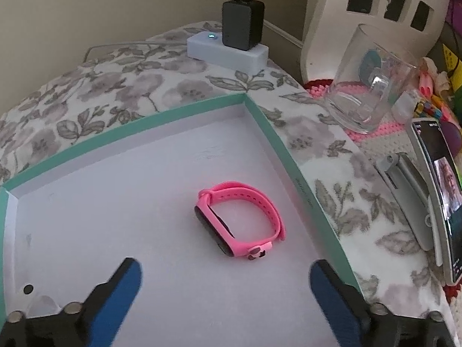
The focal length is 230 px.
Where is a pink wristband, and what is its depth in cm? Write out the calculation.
Pixel: (228, 190)
Edges: (217, 185), (266, 252)
Size in pixels = √((266 − 217)² + (252 − 185)²) = 83 px
Actual size ≈ 6.1 cm
Depth = focal length × actual size ÷ size in pixels = 230 × 6.1 ÷ 83 = 16.9 cm
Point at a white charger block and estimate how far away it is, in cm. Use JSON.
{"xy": [205, 46], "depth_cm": 27.5}
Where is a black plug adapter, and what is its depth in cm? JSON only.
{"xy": [241, 15], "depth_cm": 21.4}
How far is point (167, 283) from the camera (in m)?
0.157
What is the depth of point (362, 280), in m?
0.152
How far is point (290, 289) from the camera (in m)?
0.152
